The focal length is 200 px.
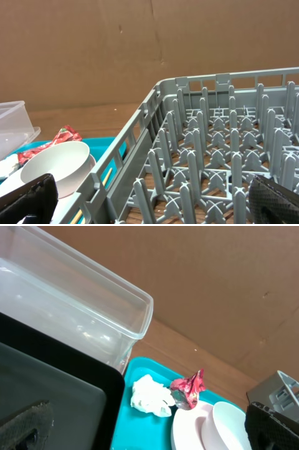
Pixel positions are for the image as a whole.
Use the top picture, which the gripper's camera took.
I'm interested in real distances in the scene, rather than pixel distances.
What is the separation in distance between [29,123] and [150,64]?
0.385 m

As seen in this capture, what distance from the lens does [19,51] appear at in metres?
0.691

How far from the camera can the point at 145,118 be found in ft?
1.255

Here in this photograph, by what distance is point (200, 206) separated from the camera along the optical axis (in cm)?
27.5

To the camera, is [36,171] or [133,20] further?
[133,20]

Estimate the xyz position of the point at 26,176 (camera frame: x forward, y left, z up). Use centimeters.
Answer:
(35.5, 21.6, -11.3)

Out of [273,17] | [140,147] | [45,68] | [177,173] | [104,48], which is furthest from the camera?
[45,68]

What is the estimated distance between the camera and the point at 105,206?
251 mm

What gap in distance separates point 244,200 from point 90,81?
604mm

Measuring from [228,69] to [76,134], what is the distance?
17.22 inches

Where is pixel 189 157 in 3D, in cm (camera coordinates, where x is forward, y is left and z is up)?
(24.5, -4.8, -5.5)

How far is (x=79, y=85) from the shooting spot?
69.8 cm

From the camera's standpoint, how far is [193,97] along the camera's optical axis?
471 millimetres

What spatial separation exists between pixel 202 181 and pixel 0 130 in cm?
47.5

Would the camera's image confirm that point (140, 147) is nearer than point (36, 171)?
Yes

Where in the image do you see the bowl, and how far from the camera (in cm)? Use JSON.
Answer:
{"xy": [57, 163], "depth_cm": 40.8}

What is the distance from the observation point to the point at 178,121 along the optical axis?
0.423 m

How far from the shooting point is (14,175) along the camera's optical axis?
39.5 cm
